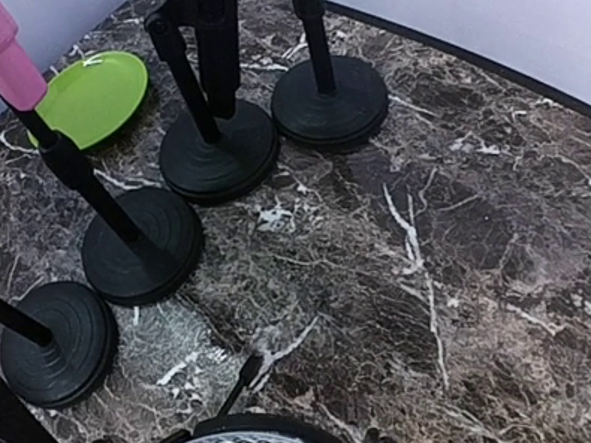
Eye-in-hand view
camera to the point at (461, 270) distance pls It's about 36.9 cm away.
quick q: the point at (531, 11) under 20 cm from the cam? no
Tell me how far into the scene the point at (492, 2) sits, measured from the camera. Approximately 42.9 cm.
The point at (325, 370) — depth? That's 34.9 cm.
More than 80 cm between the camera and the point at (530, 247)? no
